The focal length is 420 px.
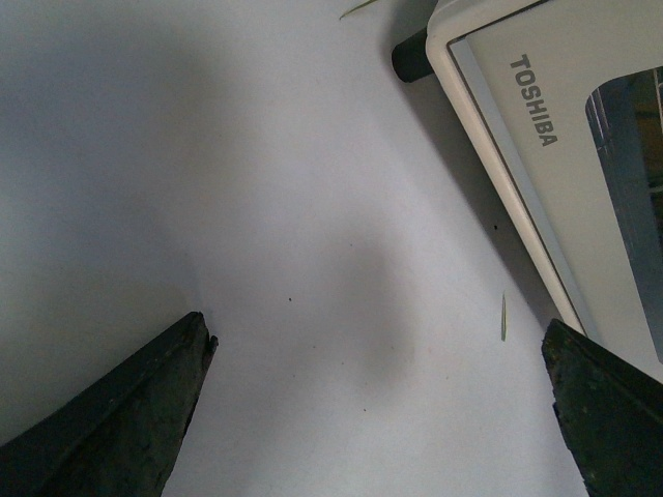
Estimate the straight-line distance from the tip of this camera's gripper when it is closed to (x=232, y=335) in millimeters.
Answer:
37

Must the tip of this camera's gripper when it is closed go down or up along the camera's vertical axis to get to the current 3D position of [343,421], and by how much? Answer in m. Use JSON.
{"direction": "down", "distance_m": 0.039}

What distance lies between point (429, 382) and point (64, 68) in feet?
0.562

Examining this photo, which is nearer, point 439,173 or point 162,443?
point 162,443

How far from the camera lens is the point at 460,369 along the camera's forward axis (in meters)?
0.209

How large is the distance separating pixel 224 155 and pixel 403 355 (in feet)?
0.356

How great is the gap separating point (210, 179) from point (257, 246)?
0.023 m

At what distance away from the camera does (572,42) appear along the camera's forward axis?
0.428 feet

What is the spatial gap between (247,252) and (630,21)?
5.12 inches

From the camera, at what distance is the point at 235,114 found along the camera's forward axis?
117mm

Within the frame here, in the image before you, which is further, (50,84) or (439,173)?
(439,173)

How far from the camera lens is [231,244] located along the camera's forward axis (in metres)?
0.112

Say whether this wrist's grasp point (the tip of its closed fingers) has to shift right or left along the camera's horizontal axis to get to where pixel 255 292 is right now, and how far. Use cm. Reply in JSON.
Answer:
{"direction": "left", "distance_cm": 3.2}

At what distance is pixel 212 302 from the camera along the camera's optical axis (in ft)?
0.347

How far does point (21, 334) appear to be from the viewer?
2.99 inches

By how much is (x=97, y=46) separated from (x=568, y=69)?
0.460ft

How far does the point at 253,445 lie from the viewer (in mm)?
111

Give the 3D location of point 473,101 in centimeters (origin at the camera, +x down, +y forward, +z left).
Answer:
(-6.0, 16.1, -5.6)

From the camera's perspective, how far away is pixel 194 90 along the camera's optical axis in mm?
108

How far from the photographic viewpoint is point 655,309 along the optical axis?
21.9 cm

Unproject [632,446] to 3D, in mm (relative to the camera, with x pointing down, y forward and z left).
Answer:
(34, 72, -53)

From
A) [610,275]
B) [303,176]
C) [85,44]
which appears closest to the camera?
[85,44]

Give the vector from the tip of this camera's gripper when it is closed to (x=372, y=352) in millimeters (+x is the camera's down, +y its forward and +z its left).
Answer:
(19, 54, -5)

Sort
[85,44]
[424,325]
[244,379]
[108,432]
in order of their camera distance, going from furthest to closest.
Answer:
[424,325] > [244,379] > [85,44] > [108,432]

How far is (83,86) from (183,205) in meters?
0.033

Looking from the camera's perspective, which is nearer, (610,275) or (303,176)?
(303,176)

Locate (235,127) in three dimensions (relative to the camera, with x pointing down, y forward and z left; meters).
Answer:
(-0.036, 0.117, 0.027)
